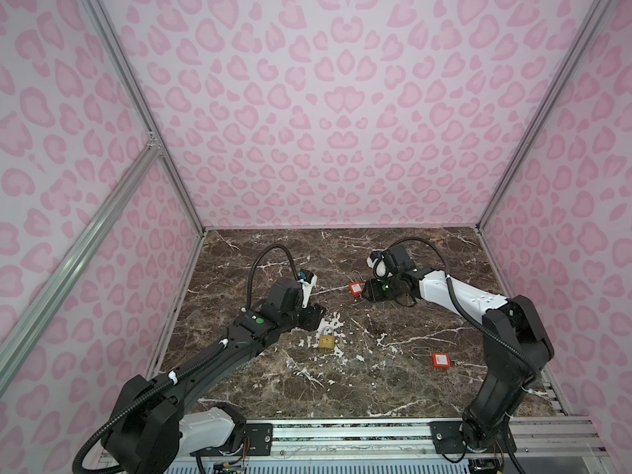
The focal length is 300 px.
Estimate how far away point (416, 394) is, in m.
0.821
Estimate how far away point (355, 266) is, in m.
1.109
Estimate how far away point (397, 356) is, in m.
0.888
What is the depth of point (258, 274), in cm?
108.2
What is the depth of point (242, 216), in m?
1.223
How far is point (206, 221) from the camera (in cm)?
124.5
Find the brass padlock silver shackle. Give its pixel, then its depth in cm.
(327, 336), 93.3 cm
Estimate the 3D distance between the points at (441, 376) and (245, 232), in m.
0.882
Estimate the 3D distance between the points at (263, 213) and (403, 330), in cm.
70.1
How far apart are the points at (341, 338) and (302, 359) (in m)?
0.137
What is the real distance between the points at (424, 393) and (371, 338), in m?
0.206
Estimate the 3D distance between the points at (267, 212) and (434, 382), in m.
0.846
